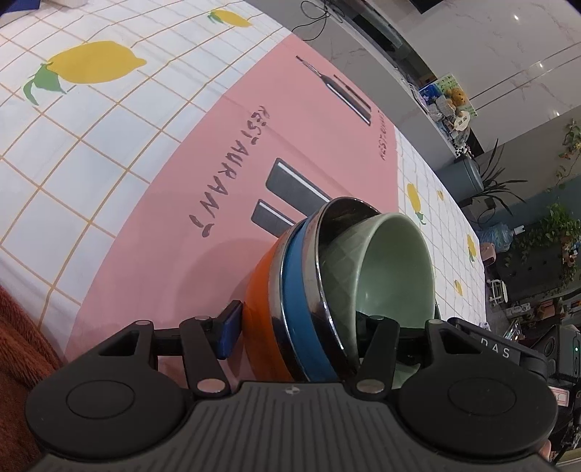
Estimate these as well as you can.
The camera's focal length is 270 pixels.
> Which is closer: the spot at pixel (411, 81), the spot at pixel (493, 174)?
The spot at pixel (411, 81) is closest.
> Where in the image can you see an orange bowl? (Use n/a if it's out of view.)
(259, 298)
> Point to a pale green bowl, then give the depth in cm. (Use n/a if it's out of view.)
(392, 261), 18cm
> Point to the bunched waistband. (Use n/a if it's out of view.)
n/a
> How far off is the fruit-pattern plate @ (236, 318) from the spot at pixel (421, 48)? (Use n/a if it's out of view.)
n/a
